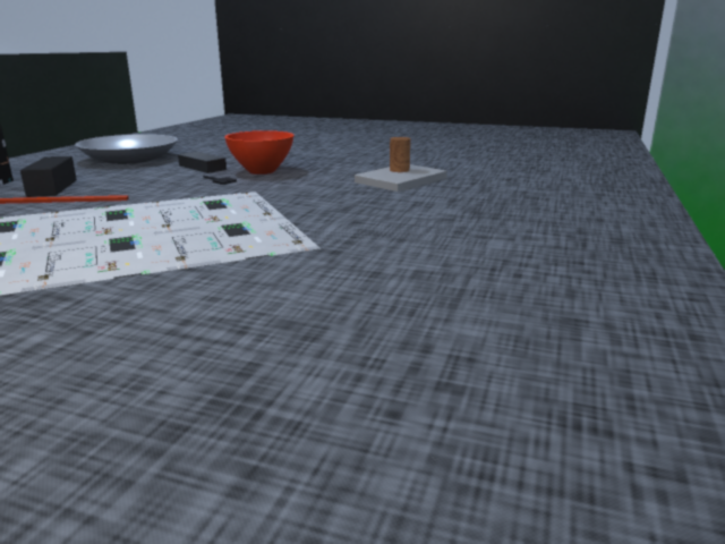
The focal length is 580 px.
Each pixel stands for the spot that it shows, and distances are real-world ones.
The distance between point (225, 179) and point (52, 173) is 18.4cm.
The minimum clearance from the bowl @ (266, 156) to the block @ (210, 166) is 1.7cm.
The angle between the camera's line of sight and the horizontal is 22°.
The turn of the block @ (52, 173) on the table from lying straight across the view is 81°.
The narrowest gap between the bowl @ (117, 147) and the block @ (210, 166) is 2.9cm.
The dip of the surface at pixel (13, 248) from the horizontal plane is 0°.
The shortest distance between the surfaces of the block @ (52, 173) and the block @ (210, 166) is 13.2cm.
